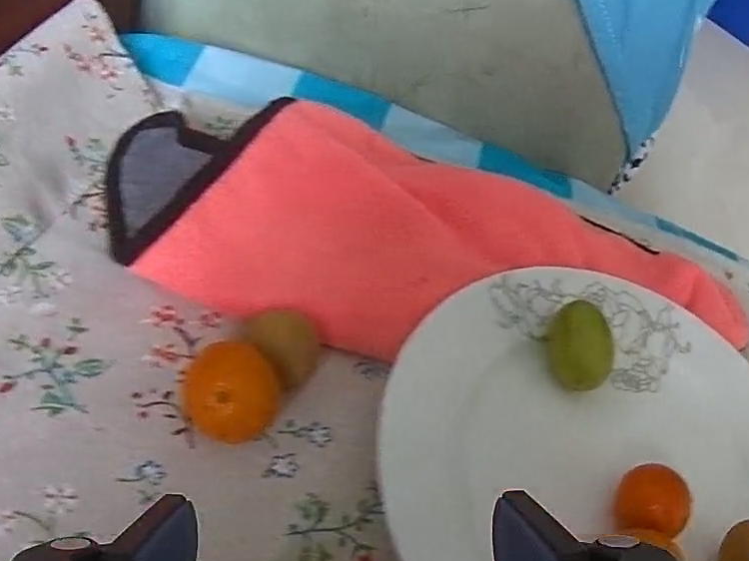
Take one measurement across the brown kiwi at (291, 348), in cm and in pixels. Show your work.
True size ≈ 2.9 cm
Edge pixels: (258, 313), (314, 372)
Apparent size = √((314 - 258)² + (372 - 313)²) = 81 px
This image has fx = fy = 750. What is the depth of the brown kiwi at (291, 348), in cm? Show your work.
Depth = focal length × true size / apparent size = 750 × 2.9 / 81 = 26.9 cm
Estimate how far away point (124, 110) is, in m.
0.352
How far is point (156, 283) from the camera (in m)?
0.292
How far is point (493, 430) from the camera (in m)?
0.274
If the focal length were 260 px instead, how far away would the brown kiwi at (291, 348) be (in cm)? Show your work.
Depth = focal length × true size / apparent size = 260 × 2.9 / 81 = 9.3 cm
